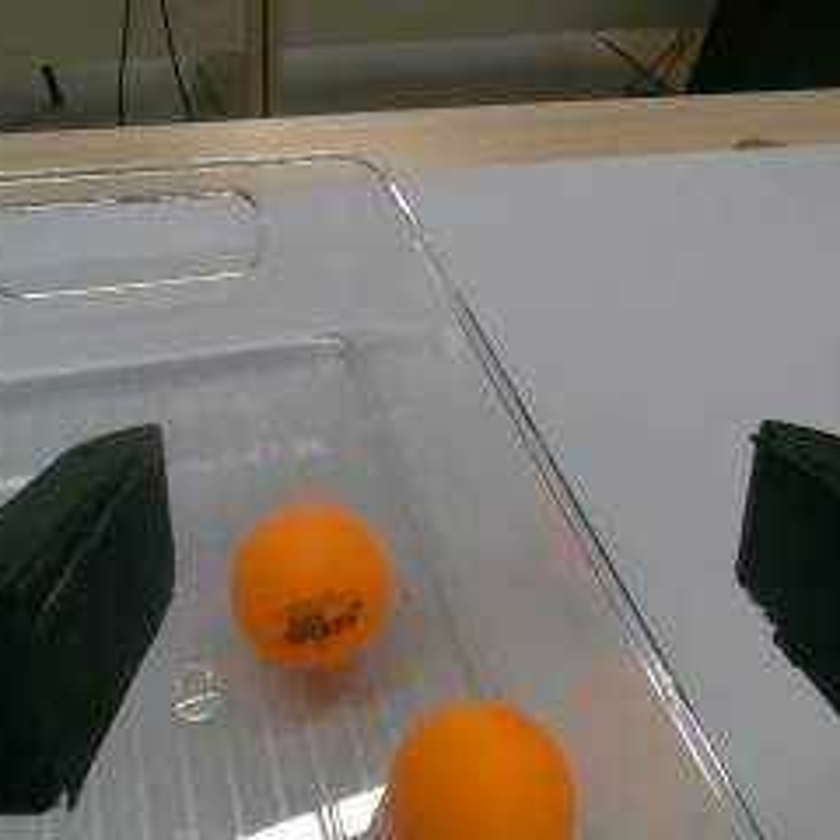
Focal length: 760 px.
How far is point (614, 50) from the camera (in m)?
1.894
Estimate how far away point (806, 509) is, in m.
0.084
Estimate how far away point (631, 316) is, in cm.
32.1
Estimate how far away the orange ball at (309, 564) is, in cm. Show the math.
Physical size ~ 3.9 cm
Endpoints: (309, 505), (309, 666)
Apparent size = 666 - 505 = 161 px
Depth = focal length * physical size / apparent size = 760 * 3.9 / 161 = 18.4 cm
